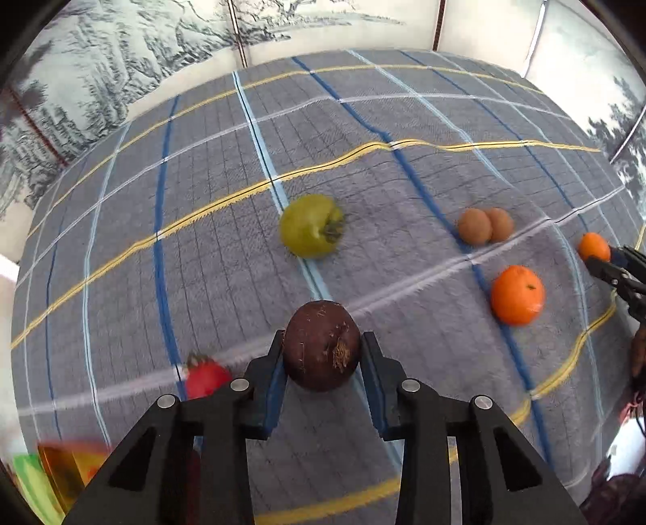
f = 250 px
If x-coordinates increased from the right edge toward the left edge, would the orange seen at x=517, y=290 have a lower x-coordinate than the dark fruit seen at x=321, y=341?
Yes.
Imagine a barrier running down the left edge of the frame. Which would be nearer to it sideways, the orange seen at x=517, y=290 or the dark fruit seen at x=321, y=341?
The dark fruit.
